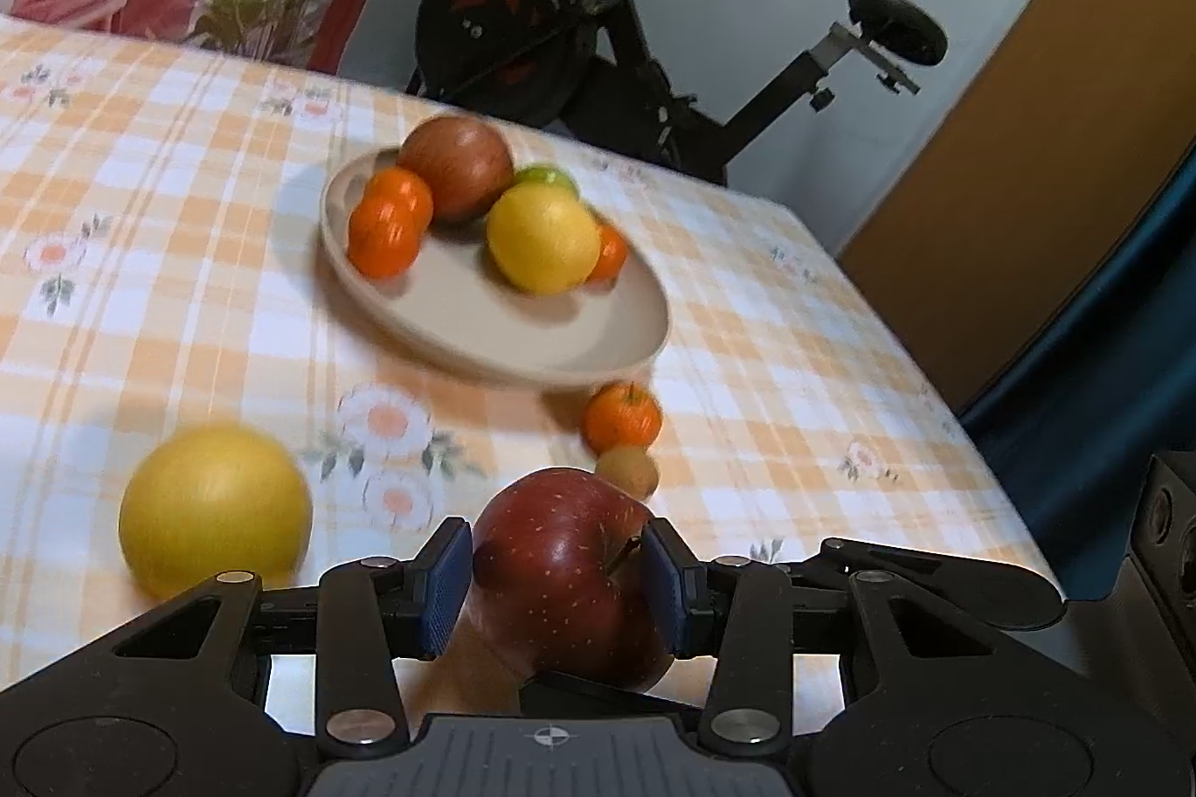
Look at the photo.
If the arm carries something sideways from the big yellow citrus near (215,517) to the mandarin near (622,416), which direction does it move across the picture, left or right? Right
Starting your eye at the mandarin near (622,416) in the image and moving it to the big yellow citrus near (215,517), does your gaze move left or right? Left
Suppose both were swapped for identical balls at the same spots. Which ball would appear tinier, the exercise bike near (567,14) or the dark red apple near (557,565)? The exercise bike
